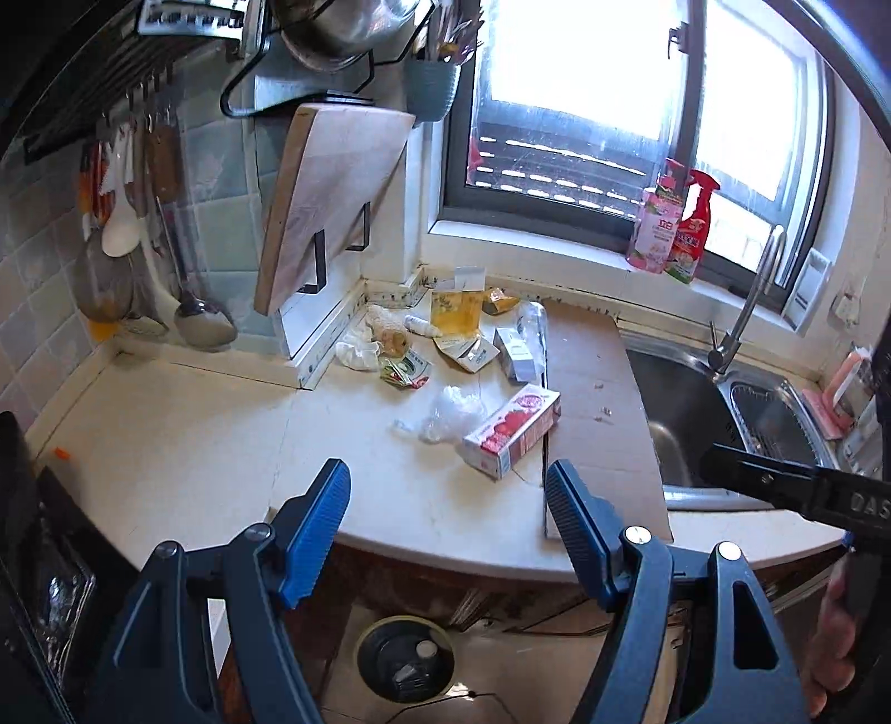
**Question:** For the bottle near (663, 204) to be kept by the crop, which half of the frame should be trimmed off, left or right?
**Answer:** Left.

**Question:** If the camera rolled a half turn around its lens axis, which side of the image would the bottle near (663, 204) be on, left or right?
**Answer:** Left.

